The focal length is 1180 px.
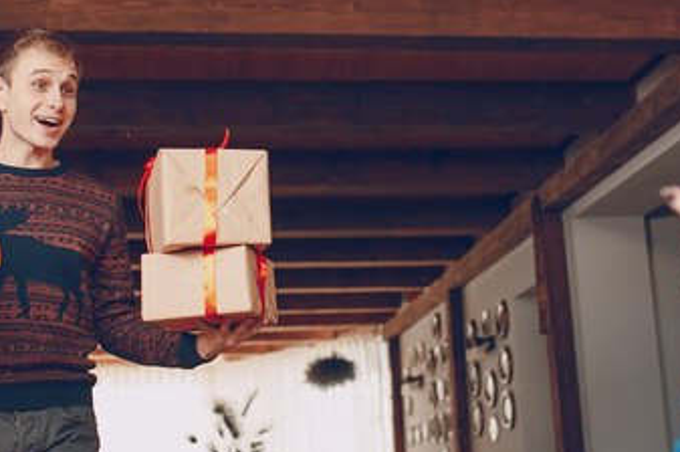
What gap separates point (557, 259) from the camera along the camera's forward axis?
21.6ft

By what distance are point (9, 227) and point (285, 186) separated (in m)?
4.49

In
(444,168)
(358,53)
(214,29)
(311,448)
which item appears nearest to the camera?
(214,29)

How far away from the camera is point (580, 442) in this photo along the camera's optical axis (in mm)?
6381

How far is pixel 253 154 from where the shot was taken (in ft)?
6.43

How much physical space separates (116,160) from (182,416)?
8482 millimetres

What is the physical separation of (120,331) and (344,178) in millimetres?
4498

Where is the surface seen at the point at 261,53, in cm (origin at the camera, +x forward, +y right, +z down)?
(485, -33, -71)

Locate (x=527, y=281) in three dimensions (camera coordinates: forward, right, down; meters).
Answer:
(7.29, 1.15, 0.34)

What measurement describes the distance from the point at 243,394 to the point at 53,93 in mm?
12484

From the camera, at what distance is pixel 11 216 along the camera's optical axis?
189cm

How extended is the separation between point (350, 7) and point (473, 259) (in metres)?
4.62

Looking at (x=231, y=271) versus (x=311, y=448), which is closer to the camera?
(x=231, y=271)

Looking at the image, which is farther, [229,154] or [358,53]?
[358,53]

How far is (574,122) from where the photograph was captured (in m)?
5.47

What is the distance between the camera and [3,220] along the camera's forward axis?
1.88 m

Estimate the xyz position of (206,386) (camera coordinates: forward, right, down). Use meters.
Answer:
(14.41, -1.64, 1.97)

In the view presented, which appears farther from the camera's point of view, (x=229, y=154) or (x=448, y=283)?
(x=448, y=283)

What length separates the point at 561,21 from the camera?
13.6ft

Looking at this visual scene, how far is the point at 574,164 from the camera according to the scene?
20.3 ft

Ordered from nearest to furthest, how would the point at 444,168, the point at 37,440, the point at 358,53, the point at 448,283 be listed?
the point at 37,440 < the point at 358,53 < the point at 444,168 < the point at 448,283

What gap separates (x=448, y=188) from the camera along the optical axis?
660 cm

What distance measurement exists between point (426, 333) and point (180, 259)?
869 centimetres
